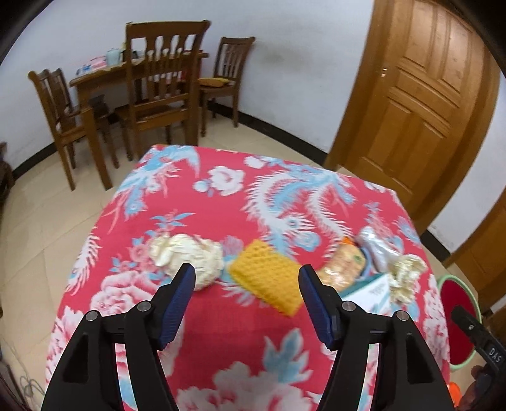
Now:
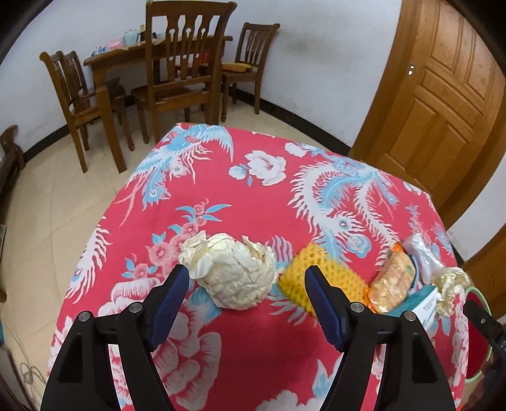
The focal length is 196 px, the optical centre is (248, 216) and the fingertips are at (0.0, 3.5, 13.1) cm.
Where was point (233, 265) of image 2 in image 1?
[185, 254]
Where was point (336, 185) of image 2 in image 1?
[290, 190]
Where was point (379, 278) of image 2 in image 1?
[323, 267]
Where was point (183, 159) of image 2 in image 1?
[157, 177]
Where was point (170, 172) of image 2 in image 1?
[147, 189]
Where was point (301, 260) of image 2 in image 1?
[246, 253]
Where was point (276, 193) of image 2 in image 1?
[232, 201]
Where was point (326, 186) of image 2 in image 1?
[280, 192]
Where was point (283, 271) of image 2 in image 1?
[232, 262]
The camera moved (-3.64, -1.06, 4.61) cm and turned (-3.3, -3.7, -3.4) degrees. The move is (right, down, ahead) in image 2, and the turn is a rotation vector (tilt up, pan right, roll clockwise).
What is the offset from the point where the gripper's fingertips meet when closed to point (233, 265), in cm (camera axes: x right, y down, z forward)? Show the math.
In image 1: (185, 254)
Lens distortion: too large to triangulate
Estimated depth ≈ 11.2 cm
Right of the camera = (x - centre x) × depth / focal length = (233 - 248) × 11.2 / 196 = -0.9 cm
Down from the camera = (y - centre y) × depth / focal length = (265 - 216) × 11.2 / 196 = 2.8 cm
Offset = (right, down, depth) - fingertips = (-0.9, 2.8, 11.2) - (0.0, 3.5, 13.1) = (-0.9, -0.7, -1.9) cm
Between the fingers? maybe
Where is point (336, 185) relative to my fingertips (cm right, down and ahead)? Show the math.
In image 1: (290, 190)
Lens distortion: too large to triangulate
Estimated depth ≈ 26.0 cm
Right of the camera ≈ 12.7 cm
Down from the camera ≈ -4.5 cm
Offset = (right, down, depth) - fingertips = (12.7, -4.5, 26.0) - (0.0, 3.5, 13.1) = (12.7, -8.0, 12.9) cm
Between the fingers? no
